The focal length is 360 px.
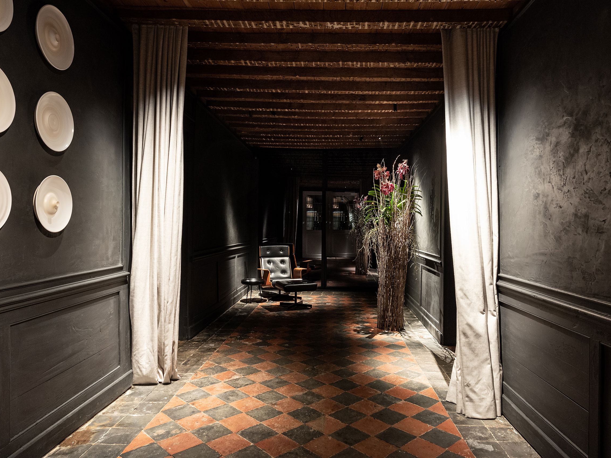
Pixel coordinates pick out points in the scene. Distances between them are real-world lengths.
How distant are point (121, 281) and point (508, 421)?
318cm

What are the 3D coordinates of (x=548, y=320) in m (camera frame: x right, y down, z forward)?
(1.48, 0.56, 2.14)

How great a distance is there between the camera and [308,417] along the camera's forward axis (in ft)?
8.40

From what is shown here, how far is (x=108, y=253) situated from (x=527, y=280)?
309 centimetres

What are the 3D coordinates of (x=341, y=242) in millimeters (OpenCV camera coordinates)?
(1378, 535, 13638)

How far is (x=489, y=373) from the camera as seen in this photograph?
262 cm

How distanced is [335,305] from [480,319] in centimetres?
389

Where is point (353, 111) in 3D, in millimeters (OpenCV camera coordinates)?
(686, -1675, 5076)

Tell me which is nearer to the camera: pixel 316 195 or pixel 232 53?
pixel 232 53

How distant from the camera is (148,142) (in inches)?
119

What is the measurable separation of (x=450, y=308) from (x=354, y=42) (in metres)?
3.10

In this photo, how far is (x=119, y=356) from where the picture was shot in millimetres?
2968

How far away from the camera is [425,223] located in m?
5.35

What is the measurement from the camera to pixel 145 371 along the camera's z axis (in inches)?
121

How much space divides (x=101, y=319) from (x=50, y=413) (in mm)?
694

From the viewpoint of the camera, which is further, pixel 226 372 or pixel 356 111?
pixel 356 111

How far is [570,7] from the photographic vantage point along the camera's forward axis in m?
1.95

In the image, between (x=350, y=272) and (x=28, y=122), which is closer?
(x=28, y=122)

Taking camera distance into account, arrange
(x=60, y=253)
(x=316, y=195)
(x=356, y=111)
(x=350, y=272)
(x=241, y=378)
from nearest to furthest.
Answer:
1. (x=60, y=253)
2. (x=241, y=378)
3. (x=356, y=111)
4. (x=350, y=272)
5. (x=316, y=195)

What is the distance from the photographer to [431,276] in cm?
490

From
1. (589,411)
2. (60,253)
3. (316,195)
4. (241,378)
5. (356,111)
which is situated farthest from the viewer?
(316,195)

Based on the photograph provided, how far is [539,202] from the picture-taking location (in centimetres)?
225

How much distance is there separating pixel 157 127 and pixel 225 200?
119 inches
